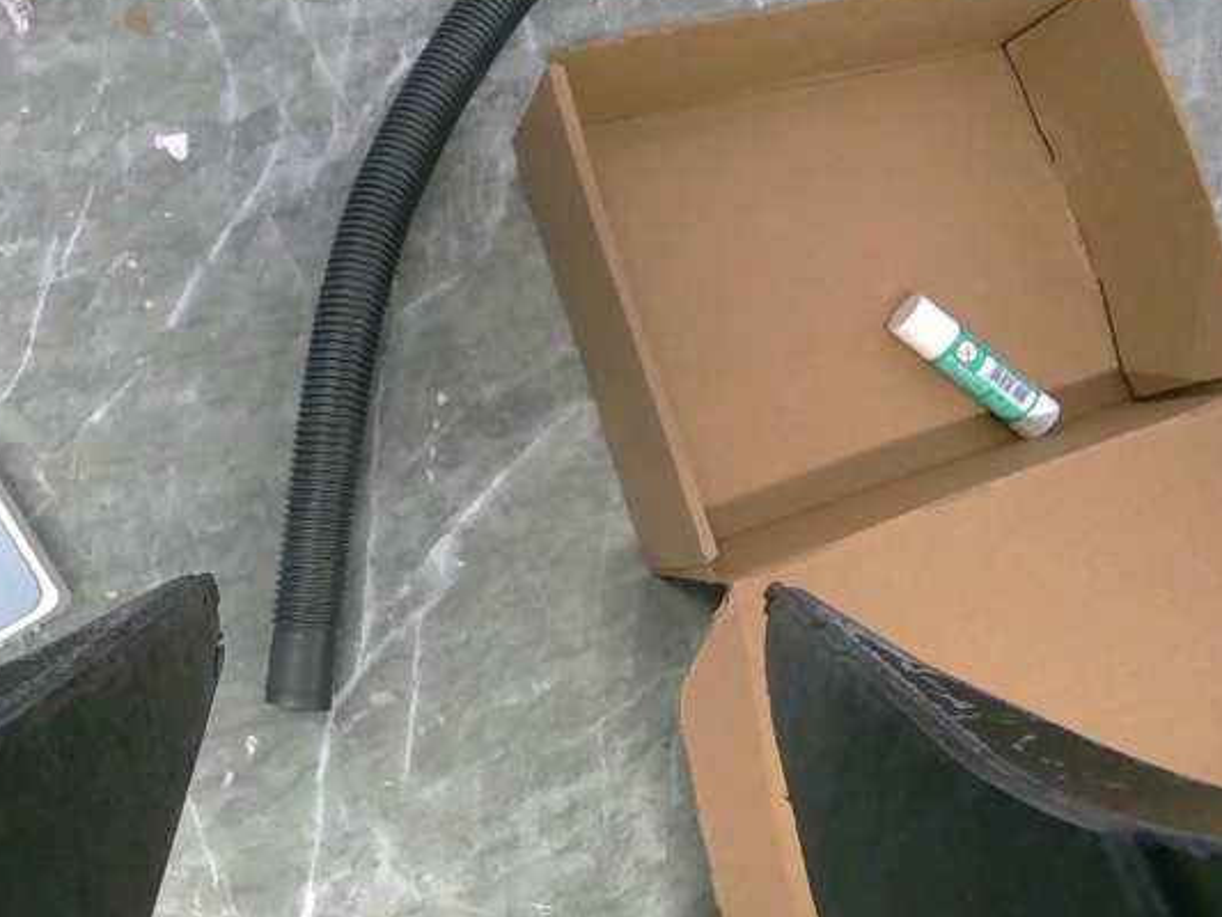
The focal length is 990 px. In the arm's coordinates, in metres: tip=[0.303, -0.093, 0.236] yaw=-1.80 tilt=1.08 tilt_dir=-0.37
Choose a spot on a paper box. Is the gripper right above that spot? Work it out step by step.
Paper box: pixel (812, 159)
Spot straight below the gripper: (358, 634)
Error right in the image ≈ 0.185 m
Error up in the image ≈ 0.205 m
Image right, in the arm's axes = (cos(yaw), sin(yaw)) = (cos(-1.80), sin(-1.80)) = (-0.227, -0.974)
Image up, in the arm's axes = (-sin(yaw), cos(yaw)) = (0.974, -0.227)
Move = error right * image right + error up * image up = 0.185 * (-0.227, -0.974) + 0.205 * (0.974, -0.227) = (0.158, -0.227) m
New position = tip + move = (0.303, -0.093) + (0.158, -0.227) = (0.461, -0.320) m
Distance to move = sqrt(0.158^2 + (-0.227)^2) = 0.277 m
Lined up (within 0.02 m)? 0.277 >= 0.02, so no
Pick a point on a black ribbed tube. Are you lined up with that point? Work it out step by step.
Black ribbed tube: pixel (306, 638)
Spot straight below the gripper: (358, 634)
Error right in the image ≈ -0.019 m
Error up in the image ≈ -0.002 m
Image right, in the arm's axes = (cos(yaw), sin(yaw)) = (cos(-1.80), sin(-1.80)) = (-0.227, -0.974)
Image up, in the arm's axes = (-sin(yaw), cos(yaw)) = (0.974, -0.227)
Move = error right * image right + error up * image up = -0.019 * (-0.227, -0.974) + (-0.002) * (0.974, -0.227) = (0.002, 0.019) m
New position = tip + move = (0.303, -0.093) + (0.002, 0.019) = (0.305, -0.074) m
Distance to move = sqrt(0.002^2 + 0.019^2) = 0.019 m
Lined up (within 0.02 m)? 0.019 < 0.02, so yes
